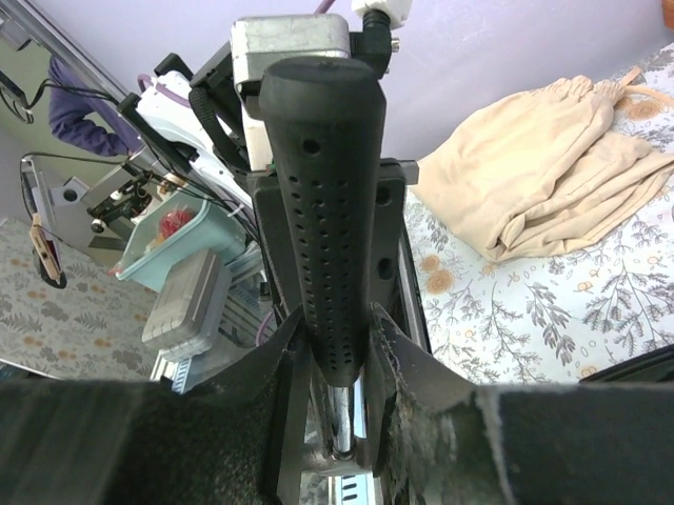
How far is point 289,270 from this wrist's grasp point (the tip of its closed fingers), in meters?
0.04

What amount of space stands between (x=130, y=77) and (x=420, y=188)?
521 millimetres

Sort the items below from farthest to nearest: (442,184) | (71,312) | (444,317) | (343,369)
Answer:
(71,312)
(442,184)
(444,317)
(343,369)

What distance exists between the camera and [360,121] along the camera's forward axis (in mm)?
59

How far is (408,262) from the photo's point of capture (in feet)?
2.07

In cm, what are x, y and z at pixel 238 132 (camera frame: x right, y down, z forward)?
(-6.0, -7.4, 24.2)

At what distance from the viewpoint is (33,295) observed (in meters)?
1.83

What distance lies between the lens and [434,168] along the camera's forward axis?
2.210 feet

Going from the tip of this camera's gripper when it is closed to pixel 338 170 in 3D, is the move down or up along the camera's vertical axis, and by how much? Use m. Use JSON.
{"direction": "up", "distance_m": 0.032}

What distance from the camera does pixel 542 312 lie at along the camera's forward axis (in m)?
0.45

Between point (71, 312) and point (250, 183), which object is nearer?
point (250, 183)

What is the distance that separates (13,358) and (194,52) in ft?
5.54

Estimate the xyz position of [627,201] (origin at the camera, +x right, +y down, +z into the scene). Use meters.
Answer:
(0.329, -0.064, 0.468)

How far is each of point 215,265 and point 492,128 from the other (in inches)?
22.47

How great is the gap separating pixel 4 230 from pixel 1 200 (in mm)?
158

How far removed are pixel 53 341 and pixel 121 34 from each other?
1.68m

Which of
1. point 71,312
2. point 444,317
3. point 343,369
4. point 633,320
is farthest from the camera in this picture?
point 71,312

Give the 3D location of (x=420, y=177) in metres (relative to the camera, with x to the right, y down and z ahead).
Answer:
(0.134, -0.134, 0.691)

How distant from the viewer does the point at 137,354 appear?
212.7 centimetres

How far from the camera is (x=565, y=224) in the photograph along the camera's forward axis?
0.48m

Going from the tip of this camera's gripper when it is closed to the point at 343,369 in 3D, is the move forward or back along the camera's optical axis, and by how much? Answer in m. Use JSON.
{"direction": "back", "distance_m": 0.028}

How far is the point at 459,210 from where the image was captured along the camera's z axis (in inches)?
23.09

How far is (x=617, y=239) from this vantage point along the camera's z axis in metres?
0.45

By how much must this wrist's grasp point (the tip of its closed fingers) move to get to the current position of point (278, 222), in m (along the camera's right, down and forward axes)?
(-0.025, -0.033, 0.023)

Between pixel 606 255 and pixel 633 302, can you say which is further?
pixel 606 255

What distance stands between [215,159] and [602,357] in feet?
1.51

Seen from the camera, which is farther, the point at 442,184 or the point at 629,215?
the point at 442,184
